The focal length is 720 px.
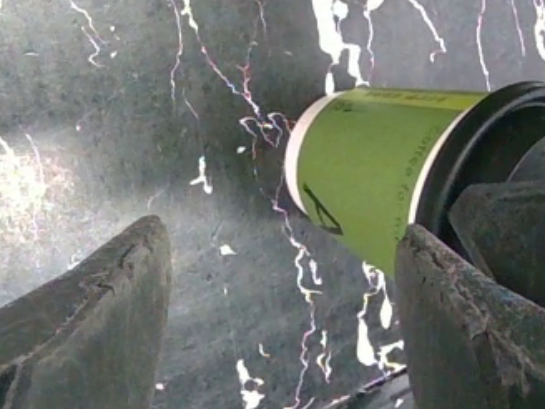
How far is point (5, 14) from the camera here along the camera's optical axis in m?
0.238

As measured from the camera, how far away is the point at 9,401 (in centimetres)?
6.8

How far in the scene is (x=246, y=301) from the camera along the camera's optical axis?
0.316 m

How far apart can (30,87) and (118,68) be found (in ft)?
0.105

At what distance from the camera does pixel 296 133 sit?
29.7 centimetres

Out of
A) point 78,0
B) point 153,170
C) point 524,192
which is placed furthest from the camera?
point 153,170

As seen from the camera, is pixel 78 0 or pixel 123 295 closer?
pixel 123 295

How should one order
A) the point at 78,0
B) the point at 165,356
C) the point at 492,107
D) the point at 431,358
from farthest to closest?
the point at 165,356 > the point at 78,0 > the point at 492,107 > the point at 431,358

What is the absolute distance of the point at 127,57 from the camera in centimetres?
26.2

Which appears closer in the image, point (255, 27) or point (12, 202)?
point (12, 202)

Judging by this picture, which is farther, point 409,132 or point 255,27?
point 255,27

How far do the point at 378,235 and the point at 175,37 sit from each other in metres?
0.107

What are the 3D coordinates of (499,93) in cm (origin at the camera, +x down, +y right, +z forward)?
(-3.4, 7.0, 21.9)

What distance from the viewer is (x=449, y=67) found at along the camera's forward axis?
0.341 m

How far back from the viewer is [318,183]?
27.2 centimetres

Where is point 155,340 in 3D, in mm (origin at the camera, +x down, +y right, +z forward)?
(25, -22, 139)

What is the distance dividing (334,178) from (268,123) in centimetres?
5.2

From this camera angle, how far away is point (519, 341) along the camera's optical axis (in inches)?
3.34

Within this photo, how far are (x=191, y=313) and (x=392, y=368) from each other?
123mm

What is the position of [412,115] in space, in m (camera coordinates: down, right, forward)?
(-0.030, 0.047, 0.238)

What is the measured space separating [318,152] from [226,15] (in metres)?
0.064

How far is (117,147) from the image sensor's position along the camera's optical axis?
269 millimetres

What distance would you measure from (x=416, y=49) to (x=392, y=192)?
0.126 metres
